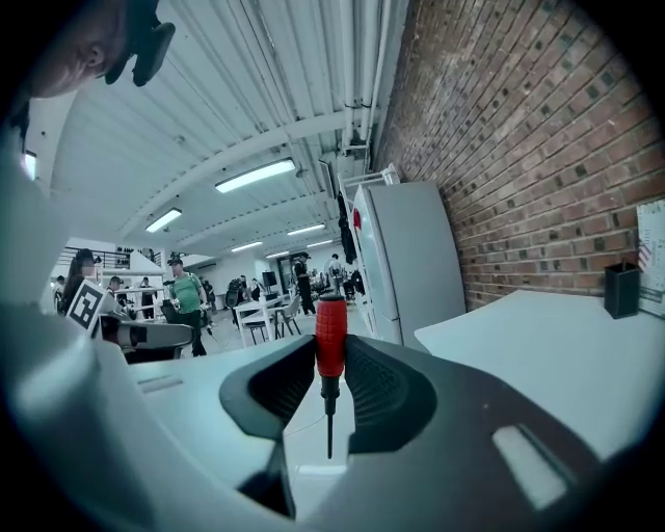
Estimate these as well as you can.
Find a grey fridge. Give the pixel, then the depth in centimetres. [400, 260], 88 centimetres
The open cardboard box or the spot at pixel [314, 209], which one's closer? Not in this picture.
Locate a screwdriver with one point. [330, 336]
